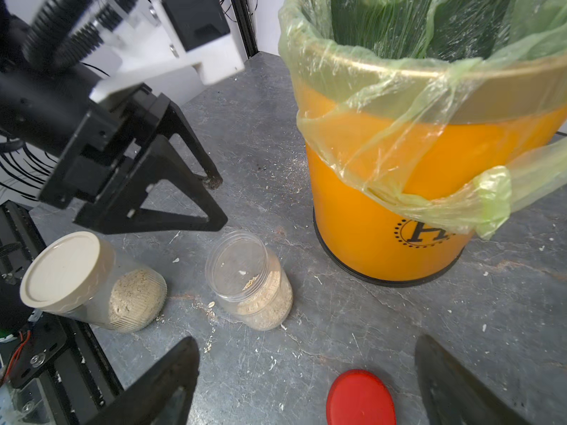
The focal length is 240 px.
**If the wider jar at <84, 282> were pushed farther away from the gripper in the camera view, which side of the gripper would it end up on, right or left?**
left

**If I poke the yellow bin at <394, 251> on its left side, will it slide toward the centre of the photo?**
no

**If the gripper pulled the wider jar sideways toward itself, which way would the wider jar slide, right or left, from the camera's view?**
right

